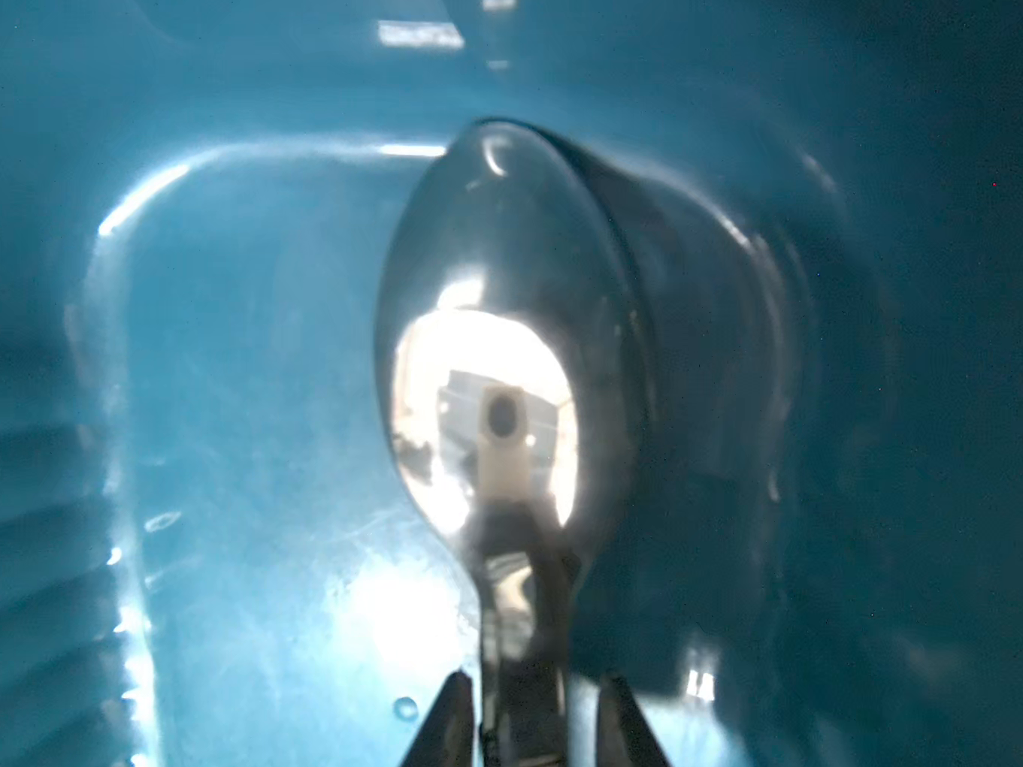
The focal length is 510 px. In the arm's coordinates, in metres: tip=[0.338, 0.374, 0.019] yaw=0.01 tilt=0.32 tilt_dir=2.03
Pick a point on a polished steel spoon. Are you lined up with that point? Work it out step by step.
Polished steel spoon: at (502, 339)
Where the gripper would land: (521, 700)
Error right in the image ≈ -0.001 m
Error up in the image ≈ 0.063 m
Image right, in the arm's axes = (cos(yaw), sin(yaw)) = (cos(0.01), sin(0.01)) = (1.000, 0.010)
Image up, in the arm's axes = (-sin(yaw), cos(yaw)) = (-0.010, 1.000)
Move = error right * image right + error up * image up = -0.001 * (1.000, 0.010) + 0.063 * (-0.010, 1.000) = (-0.002, 0.063) m
Goal = tip + move = (0.338, 0.374) + (-0.002, 0.063) = (0.336, 0.437) m
Length of the move = sqrt((-0.002)^2 + 0.063^2) = 0.063 m
Lined up (within 0.02 m)? 0.063 >= 0.02, so no
